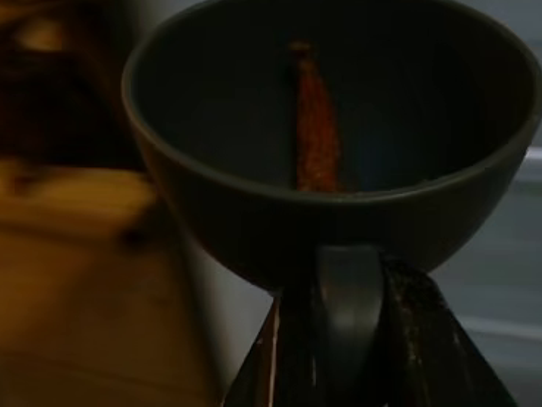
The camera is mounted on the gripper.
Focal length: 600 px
**Question:** What's the depth of the spot at pixel <439, 338> in this frame? In m, please. Answer in JSON.
**Answer:** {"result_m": 0.080}

**Question:** Which is closer: the spot at pixel <381, 260>, the spot at pixel <291, 84>? Answer in JSON.
**Answer:** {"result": "spot at pixel <381, 260>"}

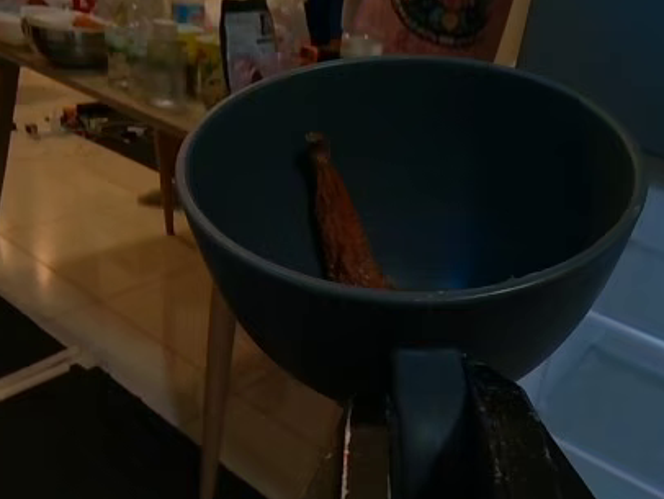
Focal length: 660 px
**Question:** What's the depth of the spot at pixel <223, 76> in this frame? In m, please. Answer in JSON.
**Answer:** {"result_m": 1.043}

**Question:** Which is closer: the spot at pixel <203, 46>, the spot at pixel <473, 208>? Answer in JSON.
**Answer:** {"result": "spot at pixel <473, 208>"}

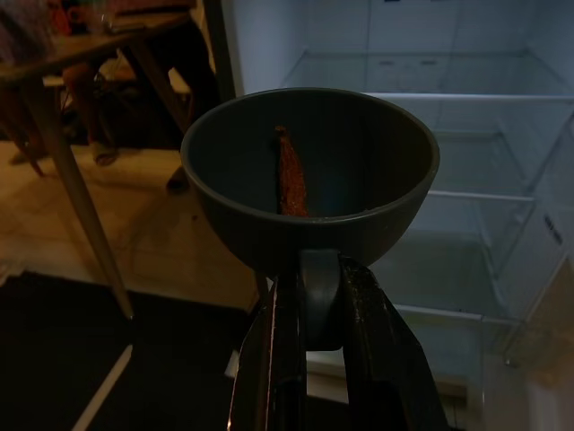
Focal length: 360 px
**Question:** What's the depth of the spot at pixel <567, 294> in this frame? In m, please. Answer in JSON.
**Answer:** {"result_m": 0.488}

**Question:** Which is closer: the spot at pixel <547, 240>, the spot at pixel <505, 343>? Answer in JSON.
**Answer:** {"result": "spot at pixel <547, 240>"}

